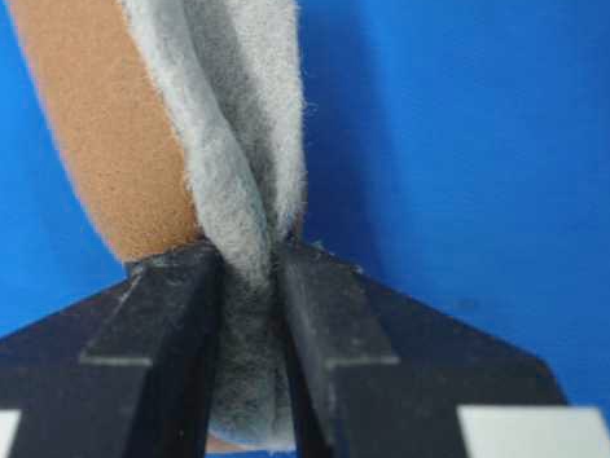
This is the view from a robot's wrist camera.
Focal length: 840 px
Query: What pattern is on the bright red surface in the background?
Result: The background surface is blue, not red, and it looks plain.
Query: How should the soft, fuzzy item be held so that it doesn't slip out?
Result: Pinch it firmly between both fingers
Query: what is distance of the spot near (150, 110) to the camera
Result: 156 millimeters from the camera.
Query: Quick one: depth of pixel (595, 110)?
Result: Pixel (595, 110) sits about 204 millimeters away.
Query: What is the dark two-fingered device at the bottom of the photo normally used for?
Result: Gripping and holding objects
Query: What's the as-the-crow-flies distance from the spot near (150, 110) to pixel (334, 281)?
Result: Straight line: 61 millimeters.
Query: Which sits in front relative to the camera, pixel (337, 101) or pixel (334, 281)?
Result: Pixel (334, 281) is the nearer one.
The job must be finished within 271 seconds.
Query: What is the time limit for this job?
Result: 271 seconds
